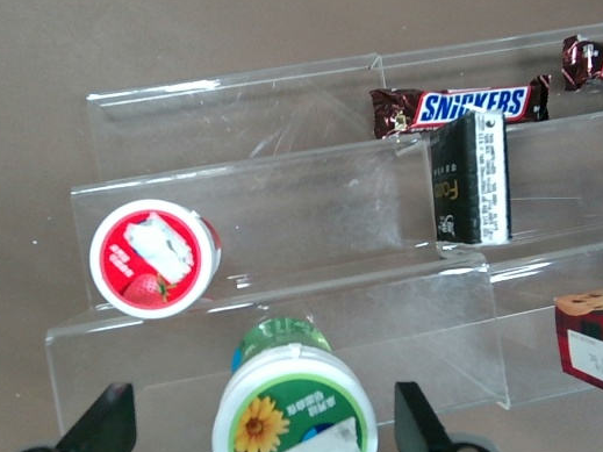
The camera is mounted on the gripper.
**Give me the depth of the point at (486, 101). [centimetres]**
Depth: 35.0 cm.

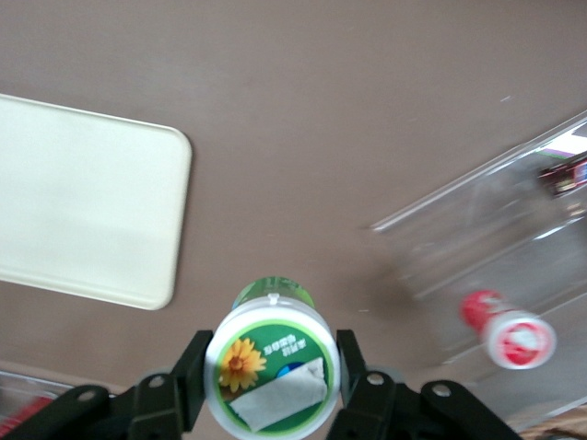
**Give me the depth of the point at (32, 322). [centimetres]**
Depth: 54.7 cm.

